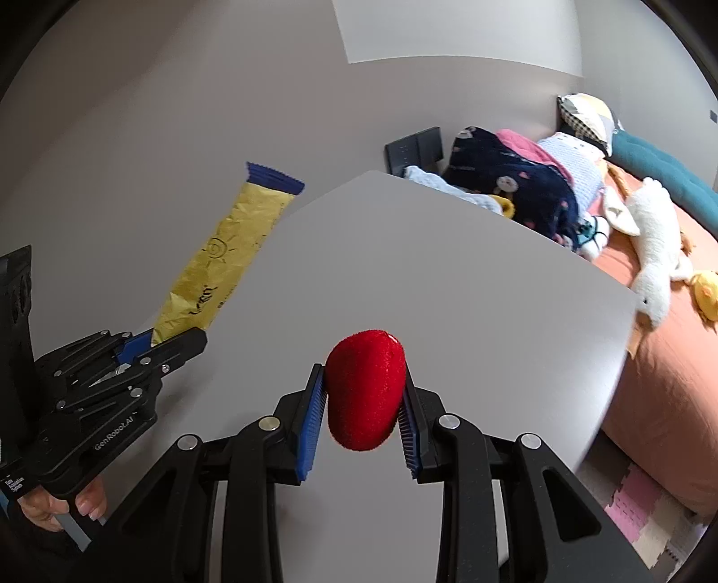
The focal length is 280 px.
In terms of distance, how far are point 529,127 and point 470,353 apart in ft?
3.80

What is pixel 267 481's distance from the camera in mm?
59

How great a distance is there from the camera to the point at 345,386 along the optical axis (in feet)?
0.30

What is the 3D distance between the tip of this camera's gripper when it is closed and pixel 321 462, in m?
0.11

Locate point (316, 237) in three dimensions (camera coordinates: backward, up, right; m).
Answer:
(-0.375, 0.092, -0.061)

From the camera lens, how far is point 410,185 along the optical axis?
1.383 feet

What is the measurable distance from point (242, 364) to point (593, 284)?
401 millimetres

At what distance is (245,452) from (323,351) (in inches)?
7.56

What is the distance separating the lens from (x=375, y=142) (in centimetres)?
45.8

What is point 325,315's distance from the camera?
0.927 feet

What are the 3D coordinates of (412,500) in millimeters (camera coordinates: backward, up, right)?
(-159, -142, 38)

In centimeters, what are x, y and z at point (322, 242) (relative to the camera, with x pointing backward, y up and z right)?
(-36.4, 8.2, -5.0)

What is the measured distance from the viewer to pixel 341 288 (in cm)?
30.2

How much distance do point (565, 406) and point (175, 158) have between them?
1.656 feet

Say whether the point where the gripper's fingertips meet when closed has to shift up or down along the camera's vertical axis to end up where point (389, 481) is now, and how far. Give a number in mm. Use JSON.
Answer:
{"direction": "down", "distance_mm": 95}

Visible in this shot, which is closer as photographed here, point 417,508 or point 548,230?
point 417,508

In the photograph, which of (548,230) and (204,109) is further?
(548,230)

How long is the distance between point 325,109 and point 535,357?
17.44 inches

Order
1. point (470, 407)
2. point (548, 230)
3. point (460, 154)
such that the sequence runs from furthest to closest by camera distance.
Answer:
point (460, 154) → point (548, 230) → point (470, 407)

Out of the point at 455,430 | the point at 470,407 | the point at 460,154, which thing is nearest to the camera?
the point at 455,430

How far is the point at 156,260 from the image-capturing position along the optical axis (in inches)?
12.53

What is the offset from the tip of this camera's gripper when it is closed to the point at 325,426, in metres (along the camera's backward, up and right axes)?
(-0.078, -0.064, -0.029)

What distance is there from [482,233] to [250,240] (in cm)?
28.8

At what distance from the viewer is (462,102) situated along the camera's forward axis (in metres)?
0.53

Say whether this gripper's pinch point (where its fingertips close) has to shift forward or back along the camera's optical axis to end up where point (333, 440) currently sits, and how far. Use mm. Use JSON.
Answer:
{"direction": "forward", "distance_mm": 70}

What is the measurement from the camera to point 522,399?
0.19m

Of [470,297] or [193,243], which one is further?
[193,243]
